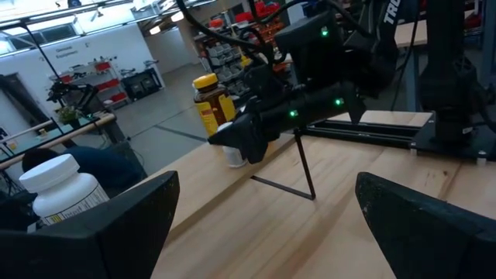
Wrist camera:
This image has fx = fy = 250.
As far as I can tell, the small white bottle seen at (71,193) is 26.9 cm from the camera.
Laterally, the white cap seen at (49,173) lies away from the gripper tips by 22.1 cm to the left.
Measured sideways from the fingers, the position of the small white bottle seen at (71,193) is 20.4 cm to the left.
